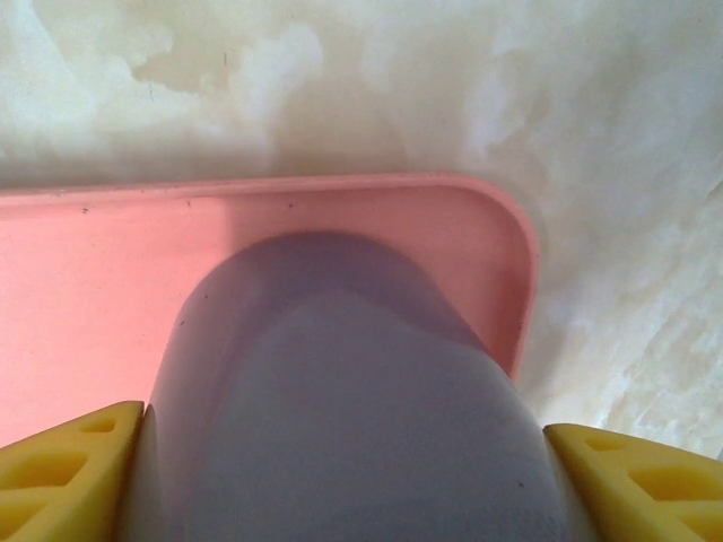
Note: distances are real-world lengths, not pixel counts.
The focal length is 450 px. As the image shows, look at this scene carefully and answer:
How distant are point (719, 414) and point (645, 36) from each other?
0.624 feet

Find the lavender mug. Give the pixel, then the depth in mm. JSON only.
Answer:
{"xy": [329, 351], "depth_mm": 77}

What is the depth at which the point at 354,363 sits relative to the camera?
0.243 feet

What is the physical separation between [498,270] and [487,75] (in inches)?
2.21

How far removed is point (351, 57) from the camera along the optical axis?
10.3 cm

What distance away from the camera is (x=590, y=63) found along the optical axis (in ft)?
0.386

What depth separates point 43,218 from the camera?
0.331 ft

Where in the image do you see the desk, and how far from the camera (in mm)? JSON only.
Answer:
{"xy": [588, 102], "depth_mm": 123}

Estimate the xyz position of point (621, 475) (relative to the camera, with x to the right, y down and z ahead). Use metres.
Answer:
(0.040, 0.030, 0.066)

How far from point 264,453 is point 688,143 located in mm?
153

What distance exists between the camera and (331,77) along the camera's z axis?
10.4cm

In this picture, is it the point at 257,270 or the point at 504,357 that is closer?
the point at 257,270

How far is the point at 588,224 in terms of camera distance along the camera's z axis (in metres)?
0.142

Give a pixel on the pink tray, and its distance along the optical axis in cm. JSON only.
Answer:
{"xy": [92, 294], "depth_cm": 11.1}

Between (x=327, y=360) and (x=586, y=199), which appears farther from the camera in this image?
(x=586, y=199)

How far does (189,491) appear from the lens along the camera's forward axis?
0.062 meters

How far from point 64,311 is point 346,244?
0.241ft

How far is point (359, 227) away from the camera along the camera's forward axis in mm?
120

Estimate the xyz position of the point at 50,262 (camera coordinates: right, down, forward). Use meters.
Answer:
(-0.073, -0.003, 0.106)

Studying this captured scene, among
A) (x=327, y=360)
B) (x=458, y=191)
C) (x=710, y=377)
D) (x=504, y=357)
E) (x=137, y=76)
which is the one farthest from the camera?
(x=710, y=377)
